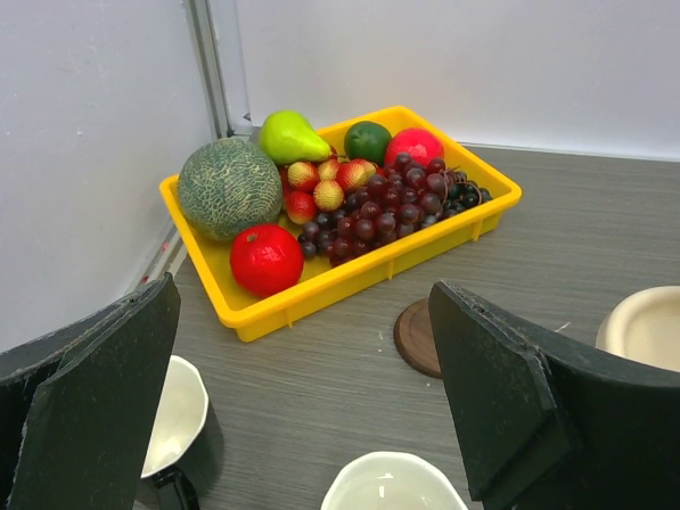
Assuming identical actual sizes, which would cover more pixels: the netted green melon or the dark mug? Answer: the dark mug
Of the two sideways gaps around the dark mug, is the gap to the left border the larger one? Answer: no
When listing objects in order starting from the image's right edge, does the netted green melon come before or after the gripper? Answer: after
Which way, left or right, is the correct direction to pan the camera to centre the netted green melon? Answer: left
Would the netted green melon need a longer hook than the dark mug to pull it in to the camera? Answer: yes
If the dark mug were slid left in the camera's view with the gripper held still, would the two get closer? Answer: no
